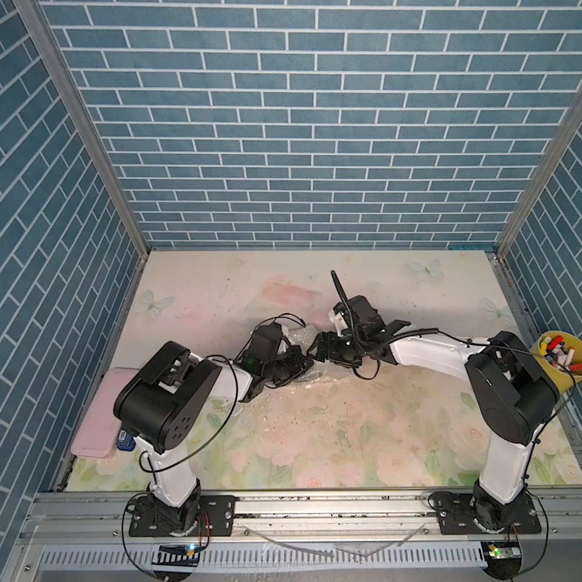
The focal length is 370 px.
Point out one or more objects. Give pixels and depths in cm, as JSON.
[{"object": "aluminium front rail", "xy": [52, 515], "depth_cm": 76.1}]
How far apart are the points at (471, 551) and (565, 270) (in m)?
0.694
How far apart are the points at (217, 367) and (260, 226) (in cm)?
73.1
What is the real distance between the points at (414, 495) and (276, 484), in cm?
29.2
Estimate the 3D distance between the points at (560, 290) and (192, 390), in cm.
95.8
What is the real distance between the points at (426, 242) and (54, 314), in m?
1.070
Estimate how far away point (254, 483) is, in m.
0.796
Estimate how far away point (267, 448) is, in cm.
84.3
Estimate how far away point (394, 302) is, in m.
1.109
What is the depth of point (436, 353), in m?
0.595
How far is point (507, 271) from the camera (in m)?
1.245
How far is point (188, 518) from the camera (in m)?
0.662
